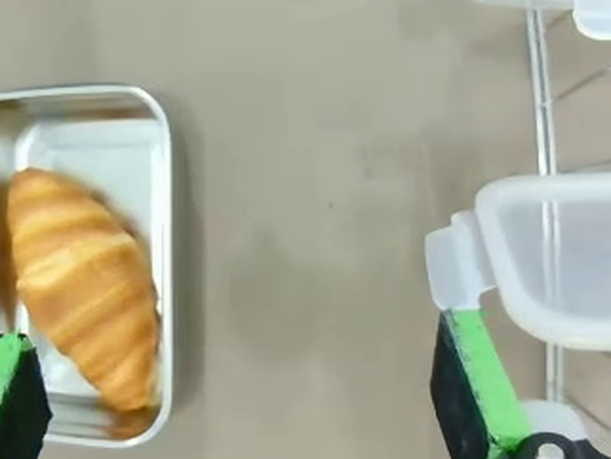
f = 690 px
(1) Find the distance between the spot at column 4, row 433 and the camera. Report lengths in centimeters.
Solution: 10.8
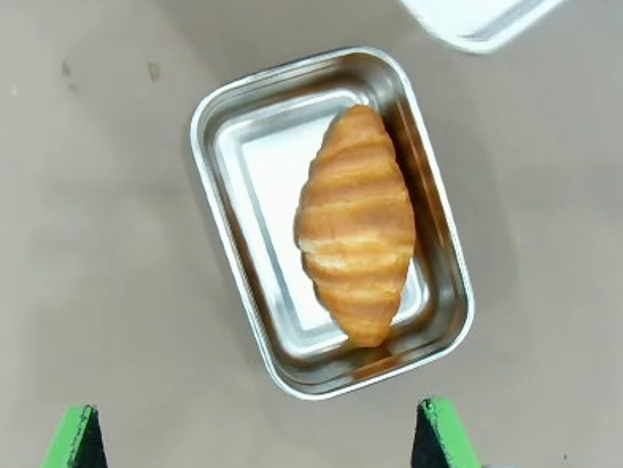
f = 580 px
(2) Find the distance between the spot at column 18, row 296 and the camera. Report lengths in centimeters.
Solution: 34.3
